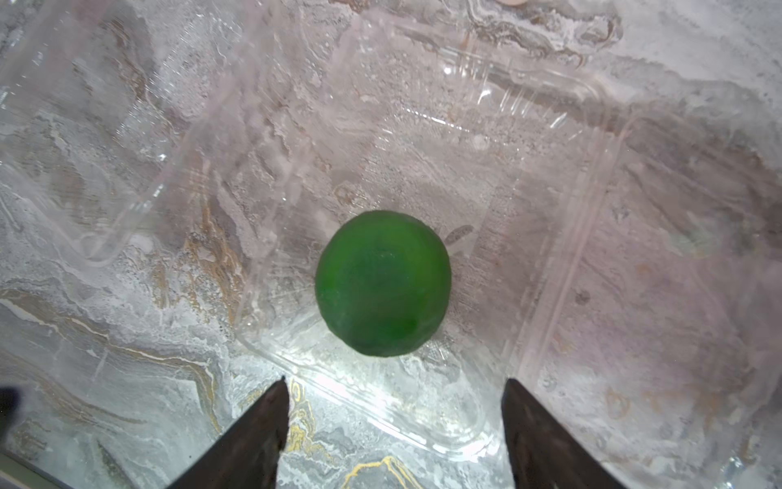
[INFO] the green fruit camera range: 12.6cm
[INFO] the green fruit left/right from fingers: 0.4cm left
